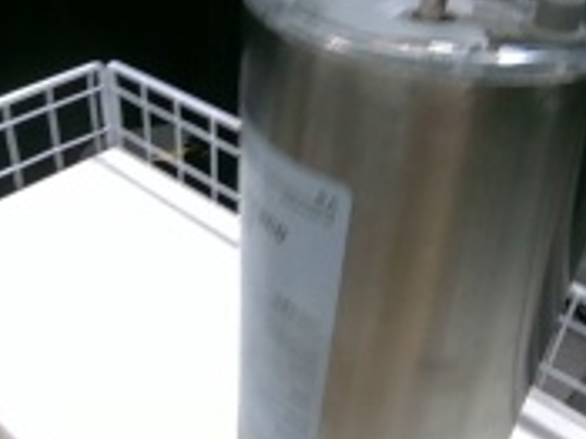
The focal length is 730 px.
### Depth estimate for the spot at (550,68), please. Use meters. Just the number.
0.136

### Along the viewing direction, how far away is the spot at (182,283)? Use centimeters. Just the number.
32.4

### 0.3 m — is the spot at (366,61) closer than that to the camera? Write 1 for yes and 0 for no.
1

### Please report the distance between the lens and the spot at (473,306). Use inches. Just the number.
6.7

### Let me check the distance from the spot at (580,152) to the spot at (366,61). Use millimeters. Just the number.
48

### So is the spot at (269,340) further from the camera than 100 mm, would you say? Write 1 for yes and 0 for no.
1

